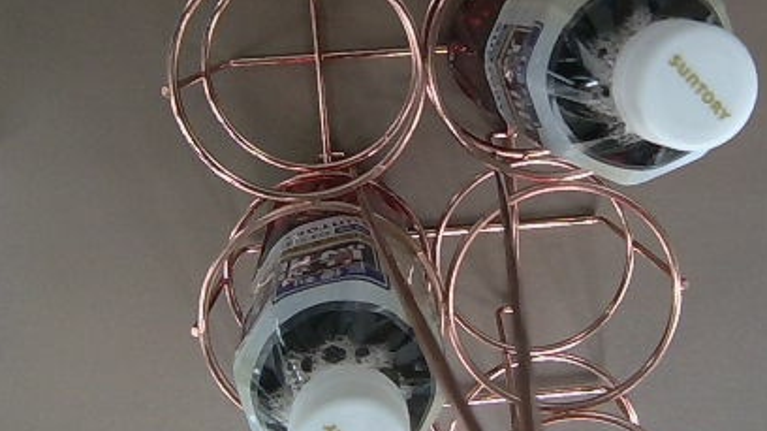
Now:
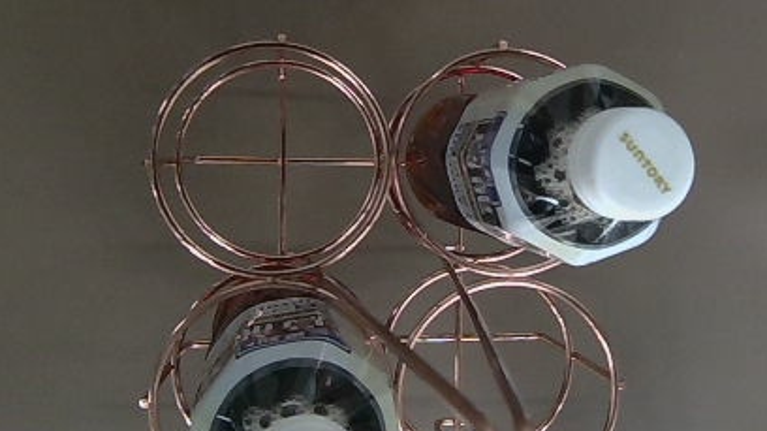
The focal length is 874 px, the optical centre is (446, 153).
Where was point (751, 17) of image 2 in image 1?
out of view
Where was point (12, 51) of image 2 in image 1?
out of view
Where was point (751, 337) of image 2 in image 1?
out of view
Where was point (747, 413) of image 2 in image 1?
out of view
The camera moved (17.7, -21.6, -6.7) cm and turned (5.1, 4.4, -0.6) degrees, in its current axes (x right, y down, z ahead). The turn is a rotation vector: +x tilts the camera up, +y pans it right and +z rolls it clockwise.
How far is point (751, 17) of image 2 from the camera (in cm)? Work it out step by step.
Same point in image 1: out of view, so can't triangulate
Depth: about 51.6 cm
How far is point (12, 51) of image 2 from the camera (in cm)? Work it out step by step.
Same point in image 1: out of view, so can't triangulate
Depth: about 45.6 cm
